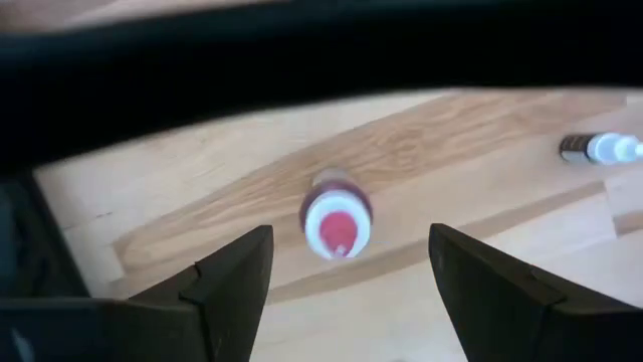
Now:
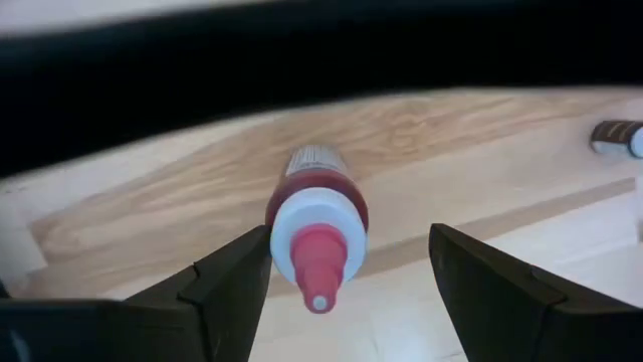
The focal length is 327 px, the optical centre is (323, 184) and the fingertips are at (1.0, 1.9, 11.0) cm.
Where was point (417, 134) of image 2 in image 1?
[415, 154]
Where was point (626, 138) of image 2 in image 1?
[583, 146]
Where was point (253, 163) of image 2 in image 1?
[286, 184]
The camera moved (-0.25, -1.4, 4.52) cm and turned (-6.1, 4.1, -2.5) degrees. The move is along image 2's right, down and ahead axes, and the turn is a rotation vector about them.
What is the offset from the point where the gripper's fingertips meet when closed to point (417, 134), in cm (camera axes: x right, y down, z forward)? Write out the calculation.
Match in image 1: (415, 154)
Lens distortion: small
Corrected for the turn = (415, 154) rotated by (6.1, -4.1, 2.5) degrees = (393, 123)
Parallax in x = 393 - 417 = -24 px
Pixels from centre = 393 - 323 = 70 px
Depth = (focal length * move right - pixels from centre * move ahead) / parallax = (327 * (-0.25) - 70 * 4.52) / (-24) = (-81.75 - 316.4) / (-24) = -398.15 / (-24) = 16.6 cm
Right of the camera = (x - centre x) * depth / focal length = (417 - 323) * 16.6 / 327 = 4.8 cm
Down from the camera = (y - centre y) * depth / focal length = (134 - 184) * 16.6 / 327 = -2.5 cm
From the fingertips = (right, down, depth) - fingertips = (4.8, -2.5, 16.6) - (1.0, 1.9, 11.0) = (3.8, -4.4, 5.6) cm
Between the fingers? no
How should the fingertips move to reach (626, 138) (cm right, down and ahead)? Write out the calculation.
Match in image 1: (583, 146)
Lens distortion: small
Corrected for the turn = (583, 146) rotated by (6.1, -4.1, 2.5) degrees = (553, 124)
Parallax in x = 553 - 626 = -73 px
Pixels from centre = 553 - 323 = 230 px
Depth = (focal length * move right - pixels from centre * move ahead) / parallax = (327 * (-0.25) - 230 * 4.52) / (-73) = (-81.75 - 1039.6) / (-73) = -1121.35 / (-73) = 15.4 cm
Right of the camera ~ 14.5 cm
Down from the camera ~ -2.2 cm
From the fingertips = (right, down, depth) - fingertips = (14.5, -2.2, 15.4) - (1.0, 1.9, 11.0) = (13.5, -4.1, 4.4) cm
Between the fingers? no
